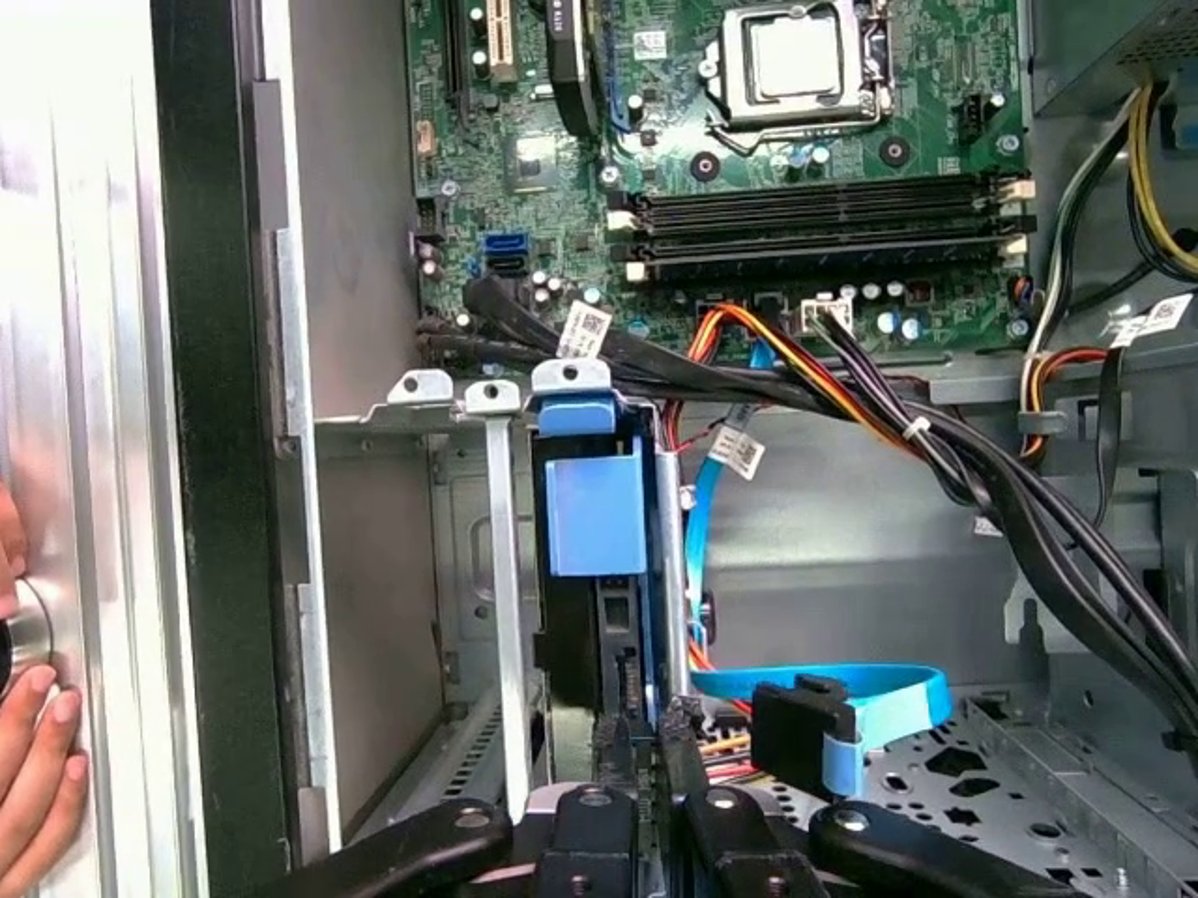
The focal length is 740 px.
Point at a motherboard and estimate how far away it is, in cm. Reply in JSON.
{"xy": [650, 159], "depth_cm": 30.0}
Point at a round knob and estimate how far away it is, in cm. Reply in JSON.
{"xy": [27, 644], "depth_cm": 34.2}
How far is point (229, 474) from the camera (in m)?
0.15
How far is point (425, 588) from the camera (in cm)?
30.5
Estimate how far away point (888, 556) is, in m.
0.31
